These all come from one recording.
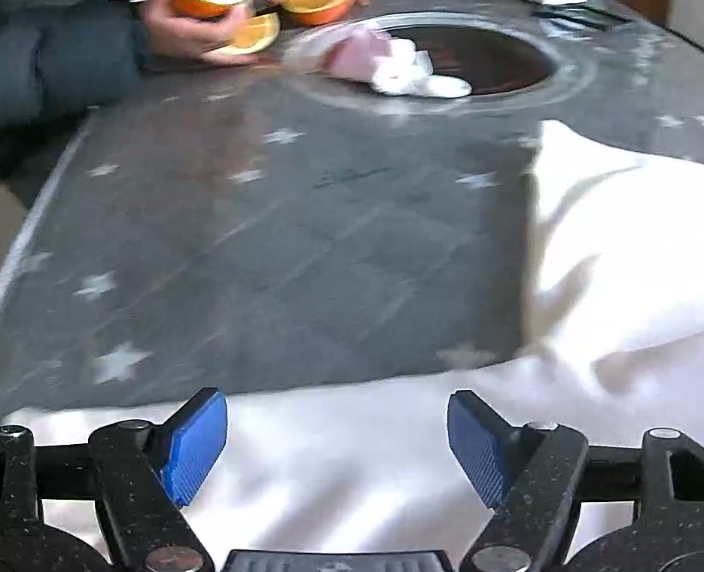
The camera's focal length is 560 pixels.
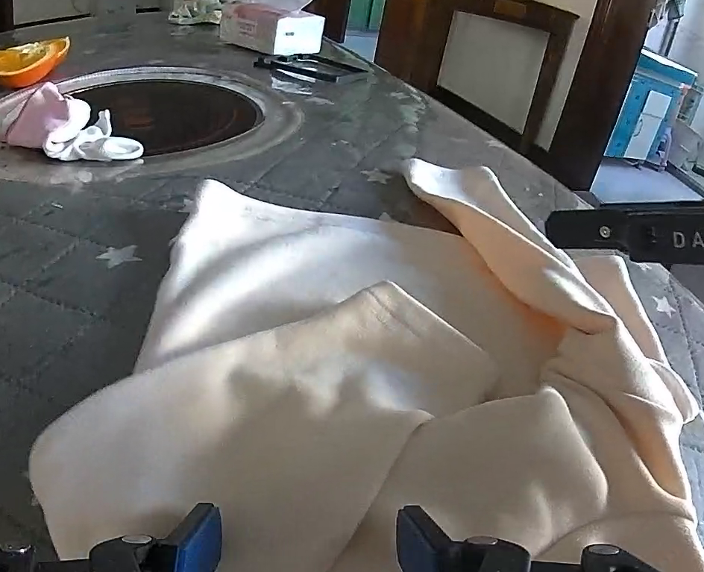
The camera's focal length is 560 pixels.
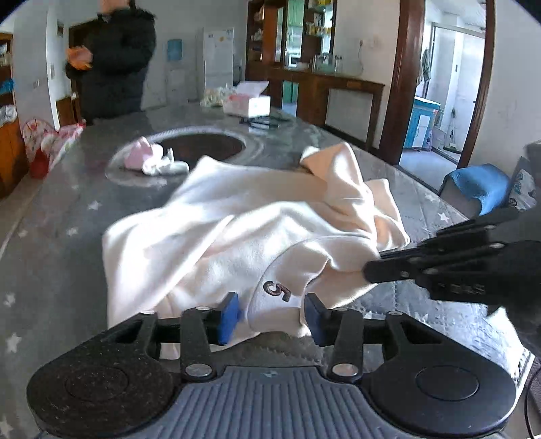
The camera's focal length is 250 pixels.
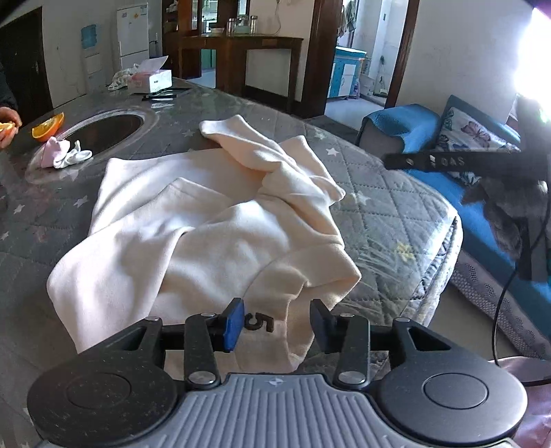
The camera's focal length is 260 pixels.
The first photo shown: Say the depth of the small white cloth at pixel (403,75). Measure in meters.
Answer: 0.456 m
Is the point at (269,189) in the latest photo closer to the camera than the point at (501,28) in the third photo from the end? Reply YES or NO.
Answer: YES
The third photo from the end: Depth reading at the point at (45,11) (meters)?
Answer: 3.409 m
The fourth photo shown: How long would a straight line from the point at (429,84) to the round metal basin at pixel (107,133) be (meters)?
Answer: 1.761 m
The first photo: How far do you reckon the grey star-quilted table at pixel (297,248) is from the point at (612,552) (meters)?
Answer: 0.258 m
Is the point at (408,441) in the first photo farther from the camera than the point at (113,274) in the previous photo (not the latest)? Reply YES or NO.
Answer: YES
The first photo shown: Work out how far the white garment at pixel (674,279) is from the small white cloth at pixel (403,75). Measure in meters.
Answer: 0.294 m
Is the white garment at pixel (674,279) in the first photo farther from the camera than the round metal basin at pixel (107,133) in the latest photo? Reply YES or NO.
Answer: NO
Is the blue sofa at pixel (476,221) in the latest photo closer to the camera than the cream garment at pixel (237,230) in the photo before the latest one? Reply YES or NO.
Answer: NO
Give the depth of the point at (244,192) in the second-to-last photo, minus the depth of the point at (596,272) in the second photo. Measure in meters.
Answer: -0.047 m
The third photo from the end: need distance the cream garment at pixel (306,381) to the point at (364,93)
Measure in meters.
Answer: 0.470 m
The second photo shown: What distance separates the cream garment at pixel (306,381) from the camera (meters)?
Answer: 0.209 m
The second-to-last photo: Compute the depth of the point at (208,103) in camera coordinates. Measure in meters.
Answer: 0.804 m
